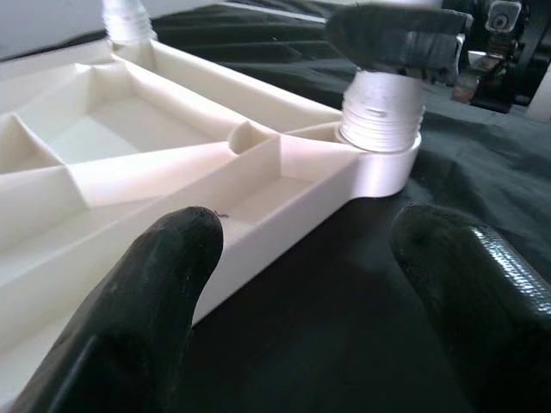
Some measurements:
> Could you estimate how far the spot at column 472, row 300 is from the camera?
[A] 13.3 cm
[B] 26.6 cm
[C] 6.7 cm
C
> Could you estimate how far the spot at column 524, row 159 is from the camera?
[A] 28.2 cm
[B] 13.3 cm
A
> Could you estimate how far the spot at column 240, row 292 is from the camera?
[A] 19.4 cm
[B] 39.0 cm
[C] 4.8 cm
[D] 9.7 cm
A
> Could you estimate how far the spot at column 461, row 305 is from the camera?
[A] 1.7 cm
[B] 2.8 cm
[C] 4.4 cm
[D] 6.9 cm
D
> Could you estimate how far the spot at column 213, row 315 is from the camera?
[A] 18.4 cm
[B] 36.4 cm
A
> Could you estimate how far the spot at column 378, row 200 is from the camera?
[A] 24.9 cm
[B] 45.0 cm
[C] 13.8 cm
A
